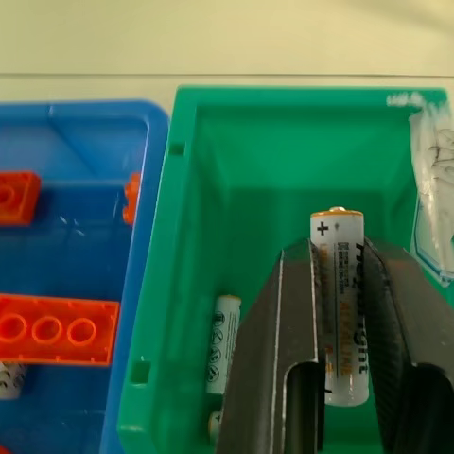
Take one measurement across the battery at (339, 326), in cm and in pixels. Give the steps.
Physical size ~ 4.8 cm
Opposite edges: (336, 207), (342, 406)
Size in the image = sqrt((342 - 336)**2 + (406 - 207)**2) = 199 px
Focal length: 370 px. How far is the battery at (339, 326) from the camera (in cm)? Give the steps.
Distance = focal length * physical size / size in the image = 370 * 4.8 / 199 = 8.9 cm
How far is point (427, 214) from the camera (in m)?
0.145
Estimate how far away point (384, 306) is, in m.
0.068
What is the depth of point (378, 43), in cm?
28.2
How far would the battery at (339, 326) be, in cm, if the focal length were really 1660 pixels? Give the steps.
Distance = focal length * physical size / size in the image = 1660 * 4.8 / 199 = 40.0 cm
